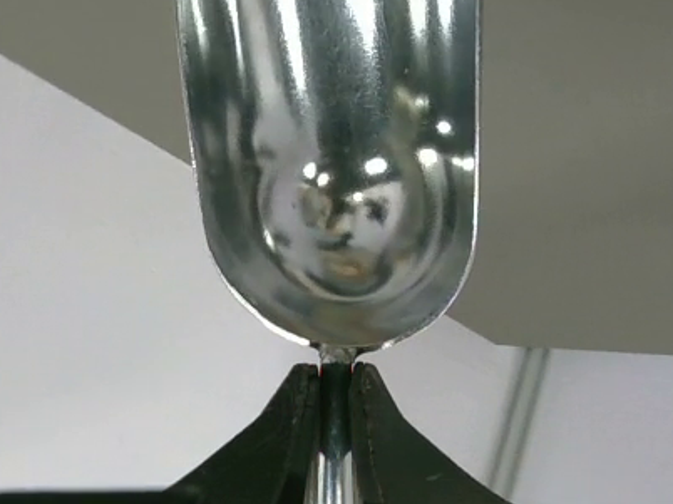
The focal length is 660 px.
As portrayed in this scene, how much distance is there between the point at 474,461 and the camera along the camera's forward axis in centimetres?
76.4

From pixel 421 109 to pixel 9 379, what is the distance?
18.77 inches

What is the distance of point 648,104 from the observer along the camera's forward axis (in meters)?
0.304

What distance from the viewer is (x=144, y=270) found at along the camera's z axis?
1.839 feet

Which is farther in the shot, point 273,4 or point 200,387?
point 200,387

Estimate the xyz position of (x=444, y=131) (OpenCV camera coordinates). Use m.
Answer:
(0.020, -0.023, 0.125)

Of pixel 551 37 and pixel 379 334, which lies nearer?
pixel 379 334

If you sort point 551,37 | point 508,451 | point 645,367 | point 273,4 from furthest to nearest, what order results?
point 508,451, point 645,367, point 551,37, point 273,4

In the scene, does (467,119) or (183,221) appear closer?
(467,119)

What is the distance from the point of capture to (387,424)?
0.333 ft

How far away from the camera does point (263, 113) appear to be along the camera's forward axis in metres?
0.123

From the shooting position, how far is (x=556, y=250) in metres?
0.485

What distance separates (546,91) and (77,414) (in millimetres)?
427

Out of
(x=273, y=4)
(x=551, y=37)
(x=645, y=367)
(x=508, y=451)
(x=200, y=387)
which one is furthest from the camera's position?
(x=508, y=451)

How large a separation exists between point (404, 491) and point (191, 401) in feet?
1.739

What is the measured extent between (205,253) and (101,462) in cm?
19.9

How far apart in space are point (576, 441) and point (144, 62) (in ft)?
1.962

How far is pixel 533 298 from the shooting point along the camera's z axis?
0.601 metres

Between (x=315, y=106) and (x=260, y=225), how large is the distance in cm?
2.5

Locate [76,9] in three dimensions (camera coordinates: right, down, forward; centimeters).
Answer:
(-15.7, -14.6, 40.1)

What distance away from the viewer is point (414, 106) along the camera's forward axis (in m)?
0.123

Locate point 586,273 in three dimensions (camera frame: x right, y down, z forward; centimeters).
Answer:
(19.3, 1.7, 50.5)

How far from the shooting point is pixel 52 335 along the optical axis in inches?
20.33
